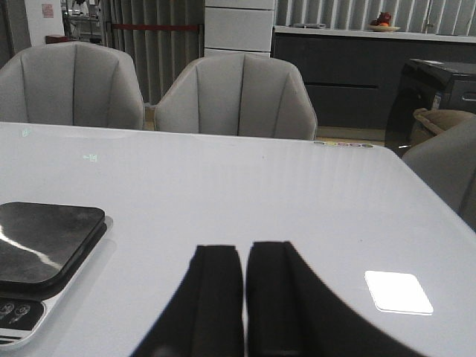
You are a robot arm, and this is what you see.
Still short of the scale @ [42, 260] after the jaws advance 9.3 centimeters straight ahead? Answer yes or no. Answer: Yes.
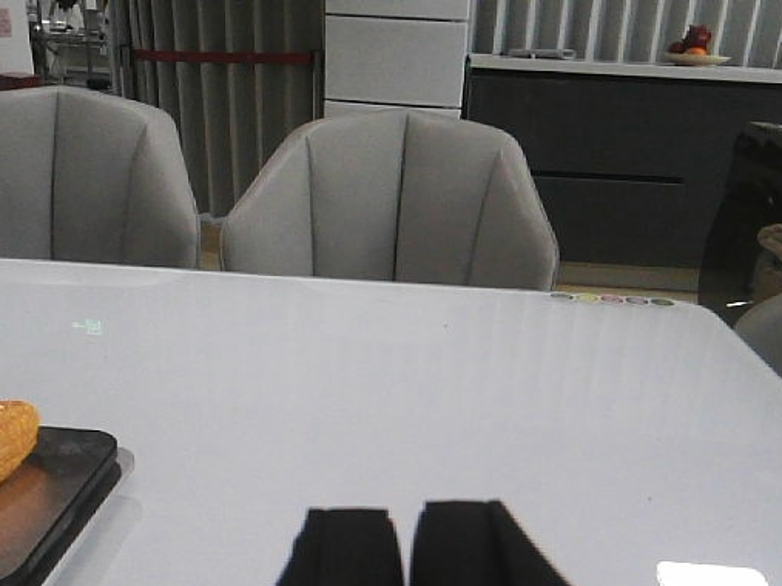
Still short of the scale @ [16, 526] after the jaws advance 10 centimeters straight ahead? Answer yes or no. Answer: Yes.
